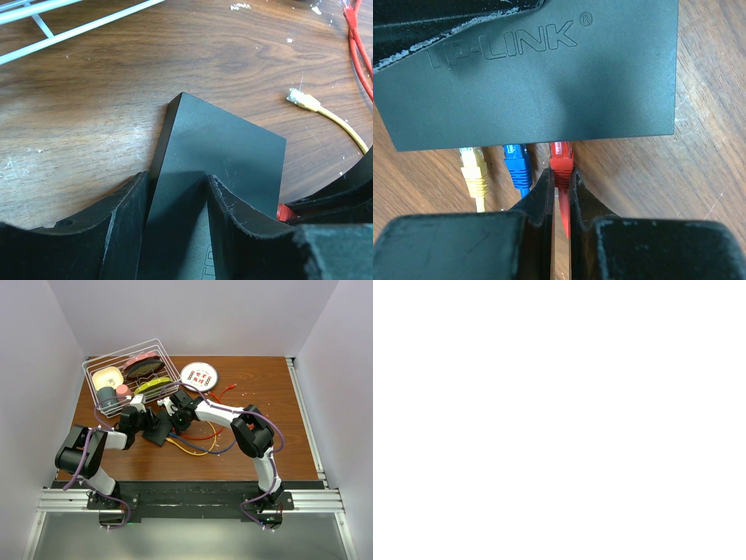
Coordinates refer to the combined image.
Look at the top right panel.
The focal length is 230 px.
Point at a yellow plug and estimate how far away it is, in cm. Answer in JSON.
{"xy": [473, 169], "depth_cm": 14.5}
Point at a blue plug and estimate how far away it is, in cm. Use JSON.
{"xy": [515, 163], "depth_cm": 13.8}
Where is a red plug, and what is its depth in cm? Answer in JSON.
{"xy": [560, 159], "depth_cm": 12.9}
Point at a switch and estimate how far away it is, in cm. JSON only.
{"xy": [548, 81], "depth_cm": 10.6}
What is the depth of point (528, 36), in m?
0.100
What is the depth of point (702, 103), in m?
0.122
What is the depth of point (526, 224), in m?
0.040
